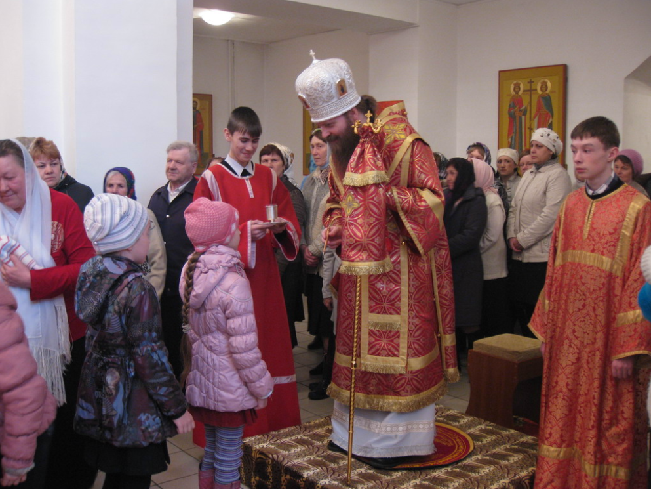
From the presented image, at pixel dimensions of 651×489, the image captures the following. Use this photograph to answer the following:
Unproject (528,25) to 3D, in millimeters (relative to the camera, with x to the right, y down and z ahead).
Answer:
(2246, -2428, 7612)

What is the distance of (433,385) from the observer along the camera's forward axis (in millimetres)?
3203

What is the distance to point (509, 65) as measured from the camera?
785 centimetres

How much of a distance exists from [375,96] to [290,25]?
2382mm

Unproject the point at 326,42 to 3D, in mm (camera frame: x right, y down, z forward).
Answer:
(10, -3038, 10325)

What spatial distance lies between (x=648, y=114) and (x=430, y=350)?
5459 mm

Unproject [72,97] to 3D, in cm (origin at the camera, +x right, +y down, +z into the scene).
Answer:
(-159, -92, 431)

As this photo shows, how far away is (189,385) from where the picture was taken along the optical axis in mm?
2897

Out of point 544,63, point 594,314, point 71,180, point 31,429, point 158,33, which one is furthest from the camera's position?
point 544,63

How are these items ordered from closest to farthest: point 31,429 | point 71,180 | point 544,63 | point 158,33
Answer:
point 31,429 → point 71,180 → point 158,33 → point 544,63

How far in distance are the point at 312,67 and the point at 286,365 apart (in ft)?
5.64

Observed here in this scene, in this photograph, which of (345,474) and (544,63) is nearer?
(345,474)

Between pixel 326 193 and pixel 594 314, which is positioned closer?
pixel 594 314

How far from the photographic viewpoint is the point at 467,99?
827 centimetres

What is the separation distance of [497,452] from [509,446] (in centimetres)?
13

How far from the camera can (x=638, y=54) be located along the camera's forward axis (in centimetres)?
674

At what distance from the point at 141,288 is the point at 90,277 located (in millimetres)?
193

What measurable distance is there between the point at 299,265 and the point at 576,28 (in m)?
4.11

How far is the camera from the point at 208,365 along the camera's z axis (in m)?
2.82

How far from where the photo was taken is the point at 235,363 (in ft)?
9.17

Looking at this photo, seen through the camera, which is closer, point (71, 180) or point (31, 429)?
point (31, 429)

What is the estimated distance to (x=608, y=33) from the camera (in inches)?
274

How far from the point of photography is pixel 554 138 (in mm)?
5473
